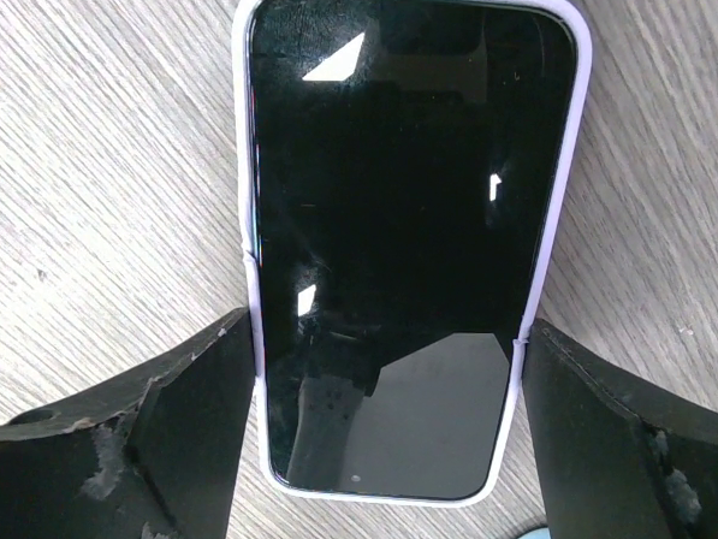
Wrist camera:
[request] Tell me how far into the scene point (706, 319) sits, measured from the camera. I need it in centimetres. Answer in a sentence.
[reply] From the viewpoint of this photo, point (706, 319) is 14.2 centimeters away.
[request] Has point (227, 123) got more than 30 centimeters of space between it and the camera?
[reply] nope
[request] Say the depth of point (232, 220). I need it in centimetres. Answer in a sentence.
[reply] Looking through the camera, point (232, 220) is about 14.2 centimeters away.
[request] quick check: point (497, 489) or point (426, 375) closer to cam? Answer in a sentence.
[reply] Between point (426, 375) and point (497, 489), the nearer to the camera turns out to be point (426, 375).
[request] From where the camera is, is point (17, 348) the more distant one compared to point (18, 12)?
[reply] yep
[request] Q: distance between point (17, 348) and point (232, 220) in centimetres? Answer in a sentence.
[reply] The Euclidean distance from point (17, 348) to point (232, 220) measures 8.6 centimeters.
